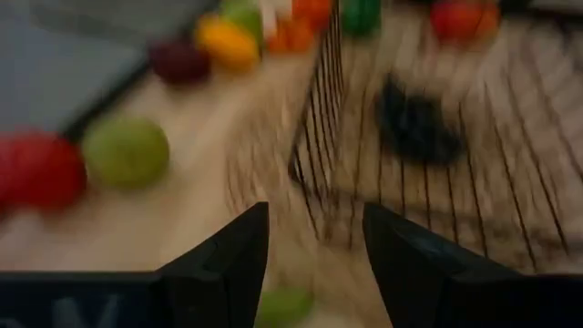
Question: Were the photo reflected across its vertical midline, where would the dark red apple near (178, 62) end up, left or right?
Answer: right

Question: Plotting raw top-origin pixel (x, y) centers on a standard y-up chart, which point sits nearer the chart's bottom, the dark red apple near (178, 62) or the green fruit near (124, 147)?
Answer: the dark red apple

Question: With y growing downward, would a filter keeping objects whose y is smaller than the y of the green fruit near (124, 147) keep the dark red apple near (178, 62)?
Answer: yes

